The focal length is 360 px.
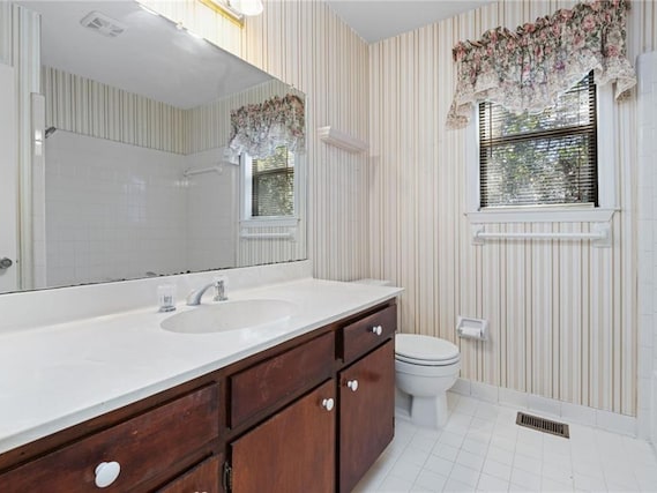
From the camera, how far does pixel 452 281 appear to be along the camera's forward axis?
7.72 ft

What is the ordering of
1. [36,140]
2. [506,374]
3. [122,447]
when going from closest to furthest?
[122,447] → [36,140] → [506,374]

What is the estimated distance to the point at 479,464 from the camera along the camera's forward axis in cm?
165

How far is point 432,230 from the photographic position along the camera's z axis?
7.91 feet

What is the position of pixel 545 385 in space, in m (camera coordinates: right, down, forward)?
(1.28, 0.82, 2.09)

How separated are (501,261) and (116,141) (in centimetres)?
208

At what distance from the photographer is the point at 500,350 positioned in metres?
2.22

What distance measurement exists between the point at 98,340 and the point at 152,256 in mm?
451

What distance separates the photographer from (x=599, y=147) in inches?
75.0

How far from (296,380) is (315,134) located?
146cm

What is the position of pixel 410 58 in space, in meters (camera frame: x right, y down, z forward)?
(0.57, -1.30, 2.47)

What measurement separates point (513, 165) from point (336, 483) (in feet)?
6.38

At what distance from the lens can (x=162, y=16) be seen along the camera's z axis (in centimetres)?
129

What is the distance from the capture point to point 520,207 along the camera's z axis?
6.99ft

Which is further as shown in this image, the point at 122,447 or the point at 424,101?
the point at 424,101

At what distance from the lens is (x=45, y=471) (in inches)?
20.9

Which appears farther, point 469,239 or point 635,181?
point 469,239

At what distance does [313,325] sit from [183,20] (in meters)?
1.25

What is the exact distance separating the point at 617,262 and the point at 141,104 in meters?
2.35

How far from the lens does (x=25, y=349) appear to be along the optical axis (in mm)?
823

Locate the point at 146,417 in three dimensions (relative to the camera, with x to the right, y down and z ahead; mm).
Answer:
(-331, 310, 652)

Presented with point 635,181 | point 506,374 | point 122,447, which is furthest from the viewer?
point 506,374
